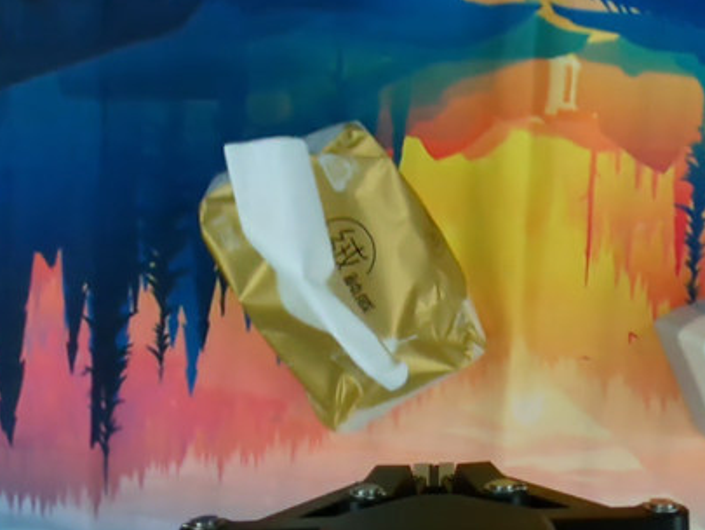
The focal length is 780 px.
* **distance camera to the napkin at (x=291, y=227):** 13.0 in.
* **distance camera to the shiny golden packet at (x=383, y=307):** 14.0 in.
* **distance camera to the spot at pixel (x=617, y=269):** 16.1 in.
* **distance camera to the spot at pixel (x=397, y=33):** 16.0 in.
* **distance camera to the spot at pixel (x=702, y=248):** 16.0 in.
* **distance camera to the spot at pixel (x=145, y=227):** 16.6 in.
